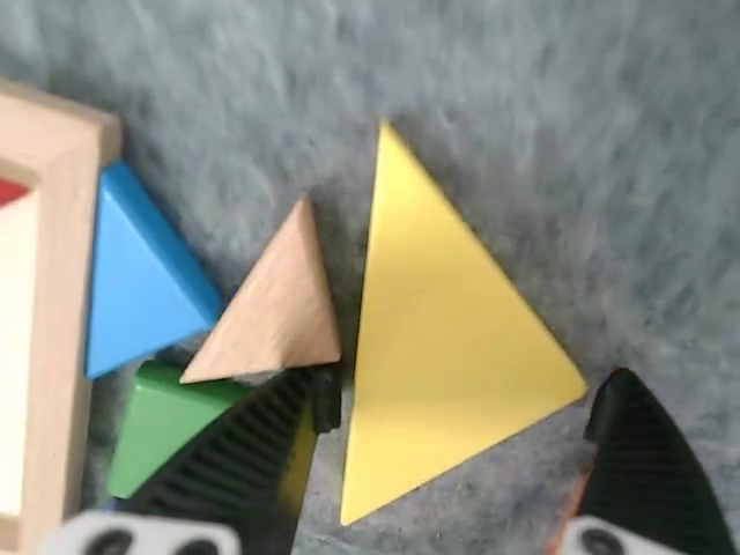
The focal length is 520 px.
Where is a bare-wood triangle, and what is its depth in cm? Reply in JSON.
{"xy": [271, 306], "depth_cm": 10.1}
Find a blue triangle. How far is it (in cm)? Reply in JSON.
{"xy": [139, 283], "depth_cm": 10.0}
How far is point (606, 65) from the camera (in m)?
0.09
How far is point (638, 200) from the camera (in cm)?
9.7
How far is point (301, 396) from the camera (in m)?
0.10
